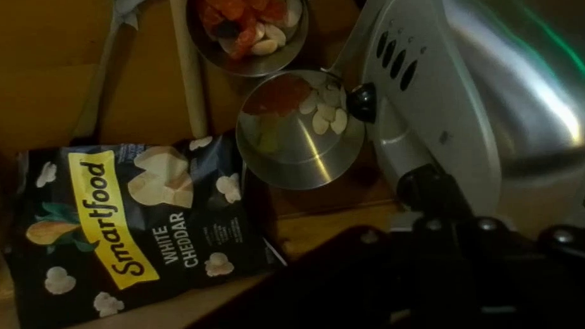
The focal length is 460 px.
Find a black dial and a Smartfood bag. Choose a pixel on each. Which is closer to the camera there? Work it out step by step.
Black dial: at (361, 103), depth ≈ 27.1 cm
Smartfood bag: at (128, 231), depth ≈ 30.4 cm
Compare the depths: 27.1 < 30.4
Closer: black dial
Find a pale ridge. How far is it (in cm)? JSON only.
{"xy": [402, 145], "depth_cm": 25.6}
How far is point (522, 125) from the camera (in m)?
0.184
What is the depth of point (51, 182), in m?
0.308
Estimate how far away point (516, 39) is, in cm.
20.5
